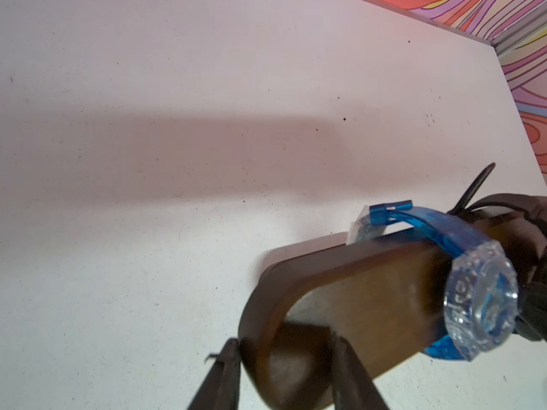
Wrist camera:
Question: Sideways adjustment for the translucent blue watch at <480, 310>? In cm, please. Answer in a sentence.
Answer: To line the gripper up with the translucent blue watch at <480, 310>, it needs to move 7.6 centimeters right.

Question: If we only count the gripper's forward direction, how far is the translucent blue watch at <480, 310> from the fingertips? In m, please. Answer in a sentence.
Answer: Counting only the direction the gripper points, the translucent blue watch at <480, 310> is ahead of the jaw tips by 0.017 meters.

